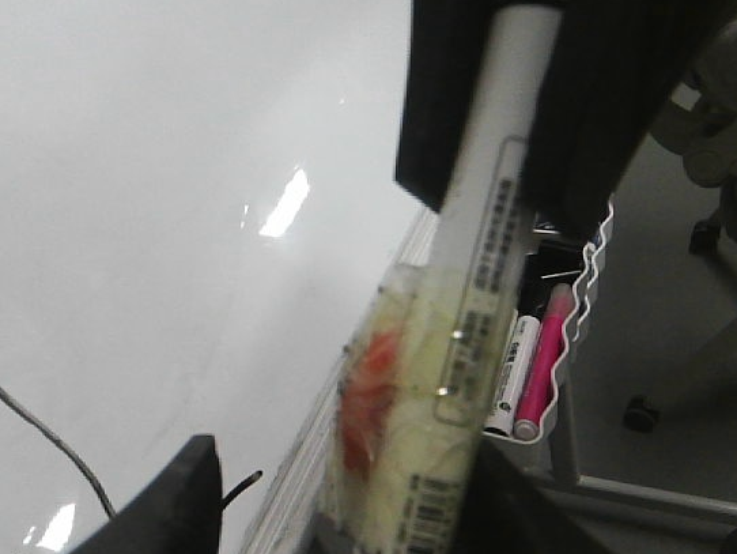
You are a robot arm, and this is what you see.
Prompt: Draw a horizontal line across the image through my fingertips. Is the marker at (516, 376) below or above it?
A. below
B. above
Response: B

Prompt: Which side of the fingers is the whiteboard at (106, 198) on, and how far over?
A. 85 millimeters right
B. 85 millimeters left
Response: B

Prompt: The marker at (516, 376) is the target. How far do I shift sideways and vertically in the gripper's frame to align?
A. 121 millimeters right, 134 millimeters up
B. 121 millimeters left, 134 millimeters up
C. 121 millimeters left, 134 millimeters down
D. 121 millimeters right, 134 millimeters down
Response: D

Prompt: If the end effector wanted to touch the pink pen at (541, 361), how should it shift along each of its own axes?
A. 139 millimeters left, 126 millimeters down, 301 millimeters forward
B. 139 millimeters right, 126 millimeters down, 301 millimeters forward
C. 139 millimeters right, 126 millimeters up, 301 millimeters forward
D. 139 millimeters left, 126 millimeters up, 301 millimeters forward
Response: B

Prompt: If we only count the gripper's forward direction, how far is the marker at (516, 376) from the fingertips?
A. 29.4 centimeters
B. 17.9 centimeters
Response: A

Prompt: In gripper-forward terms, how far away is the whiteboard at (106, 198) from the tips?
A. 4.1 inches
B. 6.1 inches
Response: B

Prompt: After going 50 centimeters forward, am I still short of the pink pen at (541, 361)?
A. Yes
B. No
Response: B

